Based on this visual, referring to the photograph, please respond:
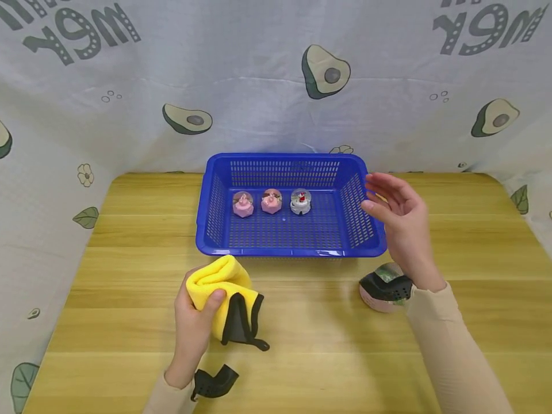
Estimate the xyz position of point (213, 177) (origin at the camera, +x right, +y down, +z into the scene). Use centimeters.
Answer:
(-13.6, -7.2, 57.2)

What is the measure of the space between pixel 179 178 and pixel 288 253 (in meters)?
0.354

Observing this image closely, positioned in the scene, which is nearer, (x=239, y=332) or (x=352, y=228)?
(x=239, y=332)

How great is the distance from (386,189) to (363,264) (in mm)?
244

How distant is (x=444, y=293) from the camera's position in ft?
1.107

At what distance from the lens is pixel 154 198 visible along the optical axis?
2.099 ft

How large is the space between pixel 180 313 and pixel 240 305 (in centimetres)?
8.0

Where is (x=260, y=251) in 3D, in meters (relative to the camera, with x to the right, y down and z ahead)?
(-0.034, 0.106, 0.579)

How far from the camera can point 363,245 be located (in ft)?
1.764

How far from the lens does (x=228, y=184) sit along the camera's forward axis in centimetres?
64.1

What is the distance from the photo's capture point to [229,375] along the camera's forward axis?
36.3cm

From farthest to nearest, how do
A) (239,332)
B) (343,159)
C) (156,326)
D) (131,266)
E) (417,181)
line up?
(417,181) → (343,159) → (131,266) → (156,326) → (239,332)

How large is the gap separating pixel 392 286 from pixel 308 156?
0.349 metres

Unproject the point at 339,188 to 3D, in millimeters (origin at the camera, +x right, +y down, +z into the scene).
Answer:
(151, -49, 655)

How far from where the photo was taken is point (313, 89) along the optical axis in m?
0.475

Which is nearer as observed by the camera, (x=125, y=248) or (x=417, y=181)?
(x=125, y=248)

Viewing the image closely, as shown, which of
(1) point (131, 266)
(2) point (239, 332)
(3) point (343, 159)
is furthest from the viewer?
(3) point (343, 159)

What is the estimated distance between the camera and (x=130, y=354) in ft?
1.443

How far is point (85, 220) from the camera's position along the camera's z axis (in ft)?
1.842

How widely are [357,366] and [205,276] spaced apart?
0.337m

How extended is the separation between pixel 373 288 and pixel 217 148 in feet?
1.483

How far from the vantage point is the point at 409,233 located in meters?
0.340
